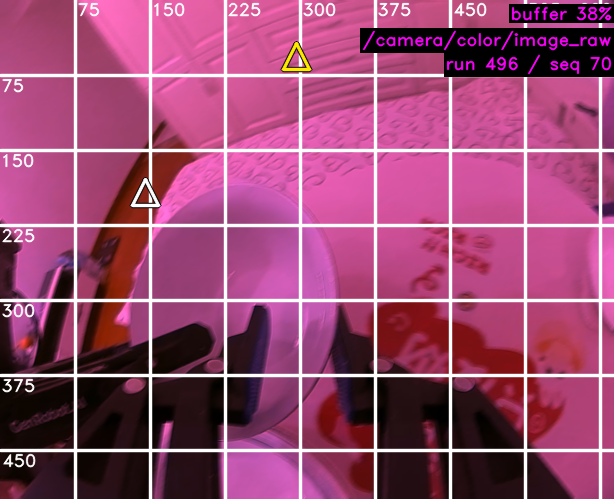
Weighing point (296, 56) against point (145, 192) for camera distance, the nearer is point (296, 56).
